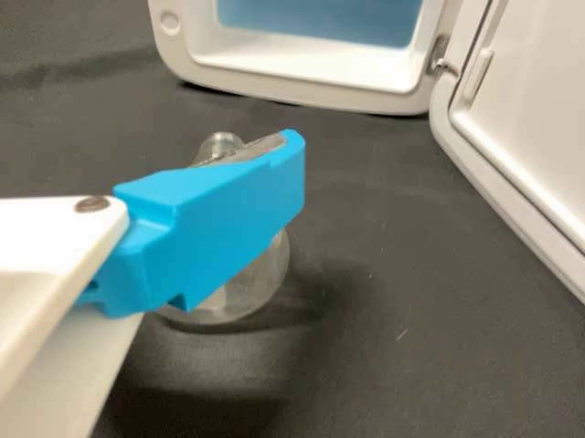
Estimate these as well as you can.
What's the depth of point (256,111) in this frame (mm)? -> 382 mm.
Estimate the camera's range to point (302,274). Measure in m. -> 0.246 m.
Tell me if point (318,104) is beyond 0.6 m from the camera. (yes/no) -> No.
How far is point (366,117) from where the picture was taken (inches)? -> 15.1 in.
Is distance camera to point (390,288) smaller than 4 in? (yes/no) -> No.
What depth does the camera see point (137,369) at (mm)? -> 199 mm.
